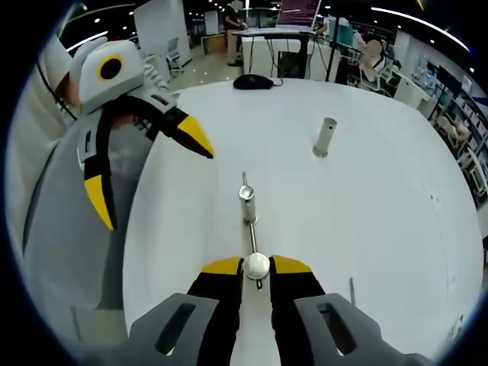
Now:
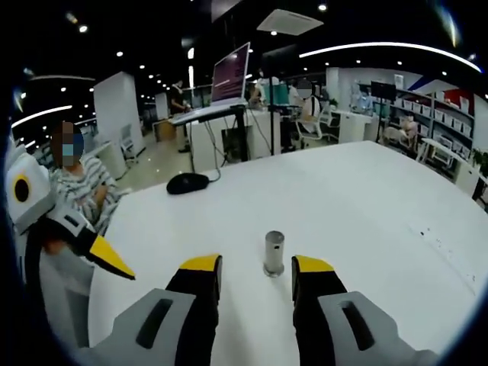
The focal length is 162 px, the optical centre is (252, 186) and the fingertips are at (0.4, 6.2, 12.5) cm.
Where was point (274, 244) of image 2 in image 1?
[329, 124]
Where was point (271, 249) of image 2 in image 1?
[325, 129]
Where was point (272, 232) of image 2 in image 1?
[328, 118]
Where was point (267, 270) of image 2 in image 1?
[316, 150]
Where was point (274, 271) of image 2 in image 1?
[321, 153]
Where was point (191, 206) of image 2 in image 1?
[254, 100]
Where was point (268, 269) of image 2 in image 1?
[316, 150]
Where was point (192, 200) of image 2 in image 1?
[256, 97]
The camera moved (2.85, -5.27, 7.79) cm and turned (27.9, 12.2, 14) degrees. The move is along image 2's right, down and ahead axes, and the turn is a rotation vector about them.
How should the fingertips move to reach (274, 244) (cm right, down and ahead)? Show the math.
Same point in image 1: (329, 124)
Lens distortion: too large to triangulate
Depth ≈ 14.8 cm
Right of the camera ≈ 2.2 cm
Down from the camera ≈ 5.6 cm
Offset = (right, down, depth) - fingertips = (2.2, 5.6, 14.8) - (0.4, 6.2, 12.5) = (1.8, -0.6, 2.3) cm
Would the fingertips close on that exact spot? no
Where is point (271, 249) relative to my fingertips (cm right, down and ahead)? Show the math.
Same point in image 1: (325, 129)
Lens distortion: too large to triangulate
Depth ≈ 15.3 cm
Right of the camera ≈ 2.0 cm
Down from the camera ≈ 6.4 cm
Offset = (right, down, depth) - fingertips = (2.0, 6.4, 15.3) - (0.4, 6.2, 12.5) = (1.6, 0.2, 2.8) cm
Would the fingertips close on that exact spot? no
